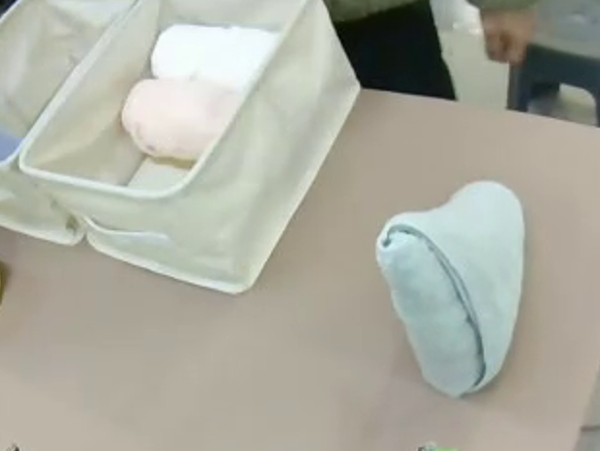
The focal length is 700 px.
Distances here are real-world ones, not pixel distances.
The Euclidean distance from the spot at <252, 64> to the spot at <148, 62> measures 13.7 centimeters.
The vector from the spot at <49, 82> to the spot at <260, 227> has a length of 45.7 centimeters.
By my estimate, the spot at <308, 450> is 53.6 centimeters from the camera.
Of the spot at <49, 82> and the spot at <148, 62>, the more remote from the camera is the spot at <49, 82>.
